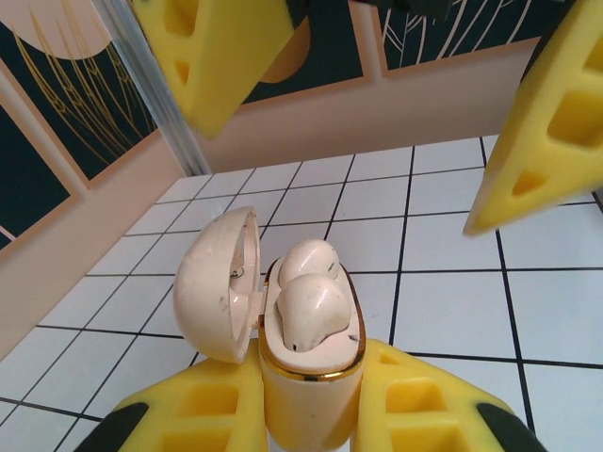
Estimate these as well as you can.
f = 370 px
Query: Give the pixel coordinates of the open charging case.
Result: <303, 400>
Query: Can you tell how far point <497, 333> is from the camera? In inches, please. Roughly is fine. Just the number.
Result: 12
